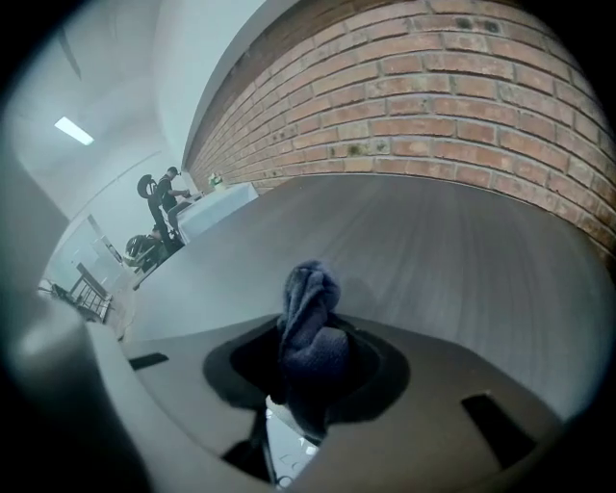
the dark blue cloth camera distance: 9.6 centimeters.
